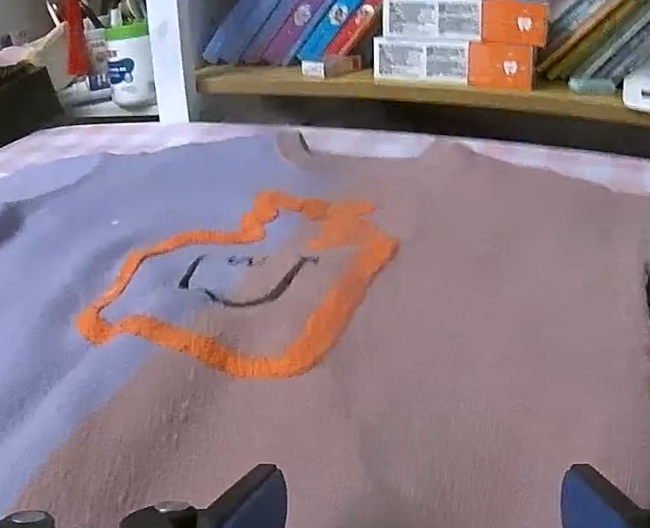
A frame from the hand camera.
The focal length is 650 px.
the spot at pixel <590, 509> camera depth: 105 mm
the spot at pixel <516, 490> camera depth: 190 mm
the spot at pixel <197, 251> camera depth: 361 mm
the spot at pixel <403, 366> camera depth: 254 mm
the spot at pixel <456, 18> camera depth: 555 mm
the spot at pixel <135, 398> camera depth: 247 mm
